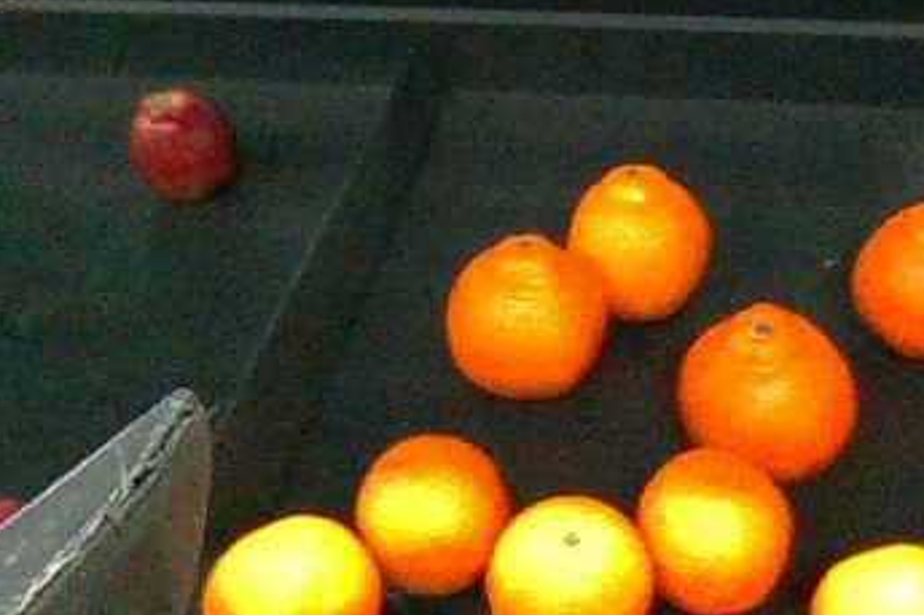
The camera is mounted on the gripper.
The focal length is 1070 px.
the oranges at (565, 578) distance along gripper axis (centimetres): 25.2
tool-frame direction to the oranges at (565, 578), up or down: down
